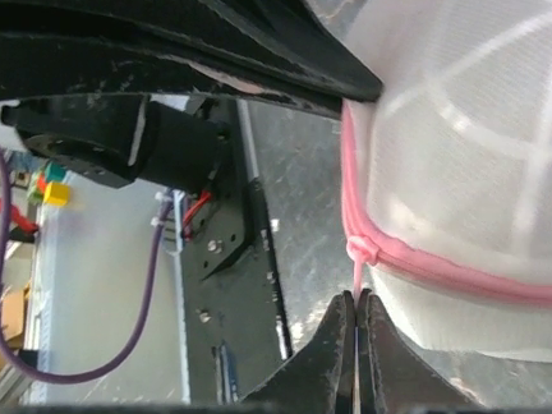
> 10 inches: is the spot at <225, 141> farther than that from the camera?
yes
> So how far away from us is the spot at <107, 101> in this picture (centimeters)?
Roughly 39.7 centimeters from the viewpoint.
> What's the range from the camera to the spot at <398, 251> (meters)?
0.144 meters or so.
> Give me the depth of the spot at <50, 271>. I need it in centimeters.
About 83.4 centimeters.
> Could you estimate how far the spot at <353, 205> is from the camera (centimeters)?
The camera is 15.9 centimeters from the spot at <353, 205>.
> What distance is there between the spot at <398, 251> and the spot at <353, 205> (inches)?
Roughly 0.8 inches in a straight line.
